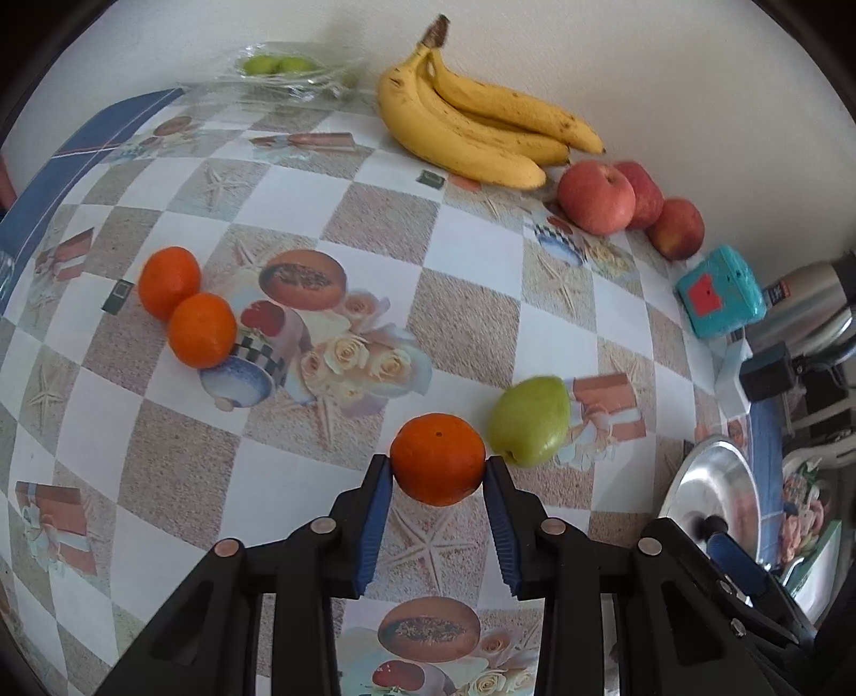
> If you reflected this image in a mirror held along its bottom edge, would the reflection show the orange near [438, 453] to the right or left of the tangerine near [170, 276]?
right
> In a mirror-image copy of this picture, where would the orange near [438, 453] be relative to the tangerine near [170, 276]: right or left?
left
